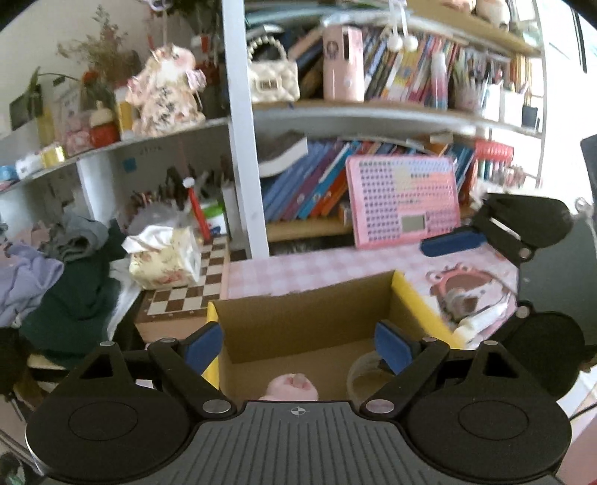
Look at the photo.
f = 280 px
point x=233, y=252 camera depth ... 67.6 centimetres
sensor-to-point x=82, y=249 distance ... 41.6 centimetres
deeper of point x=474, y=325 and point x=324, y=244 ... Point x=324, y=244
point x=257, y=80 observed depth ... 46.0 centimetres
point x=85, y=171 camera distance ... 51.4 centimetres
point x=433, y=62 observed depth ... 52.1 centimetres
